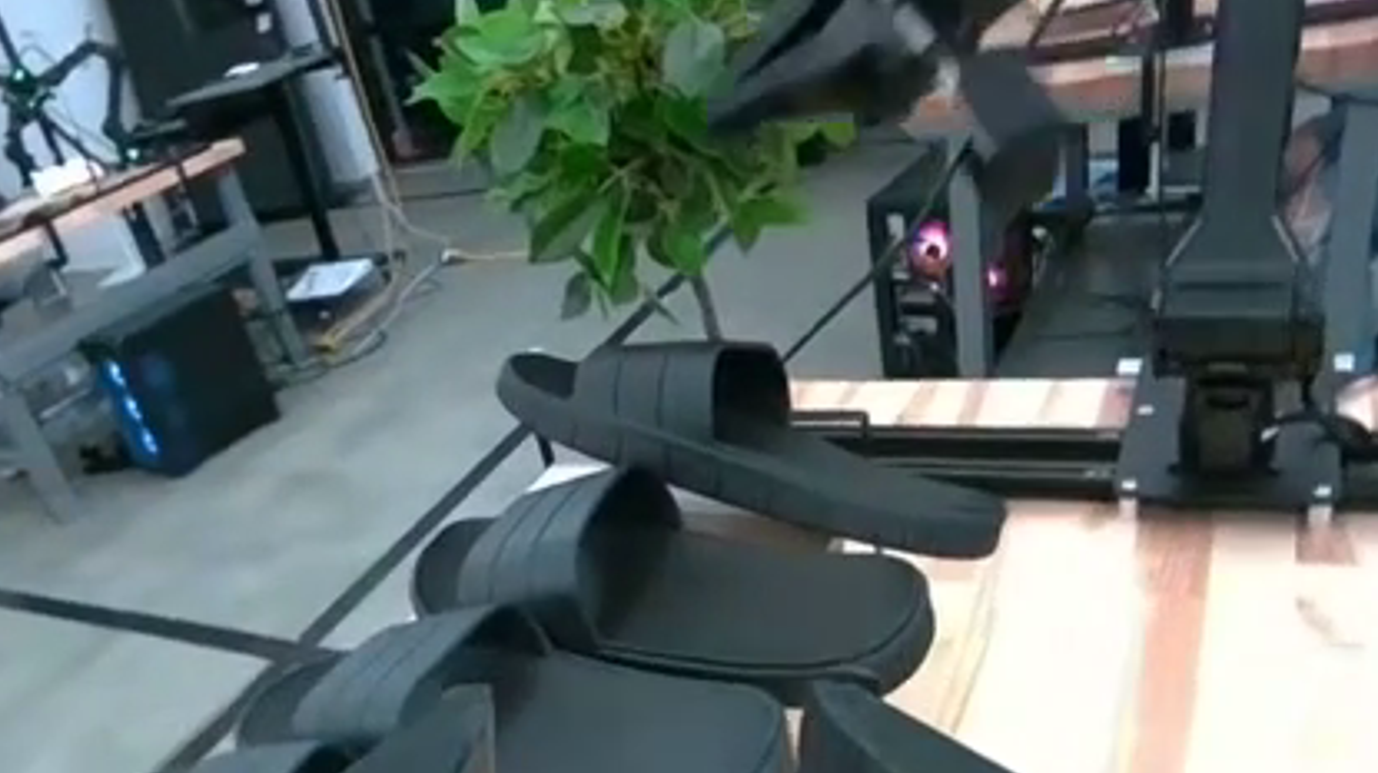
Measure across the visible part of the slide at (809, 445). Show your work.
Actual span ≈ 24.7 cm
Opposite edges: (528, 351), (1004, 510)
Span in the image = sqrt((1004 - 528)^2 + (510 - 351)^2) = 502 px
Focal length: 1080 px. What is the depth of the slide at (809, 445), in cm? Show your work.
Distance from the camera = focal length * actual span / span in the image = 1080 * 24.7 / 502 = 53.1 cm
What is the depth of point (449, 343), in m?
3.884
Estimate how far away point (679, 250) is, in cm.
54.2
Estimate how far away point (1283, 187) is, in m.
0.613
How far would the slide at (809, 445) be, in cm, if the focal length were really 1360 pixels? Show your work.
Distance from the camera = focal length * actual span / span in the image = 1360 * 24.7 / 502 = 66.9 cm
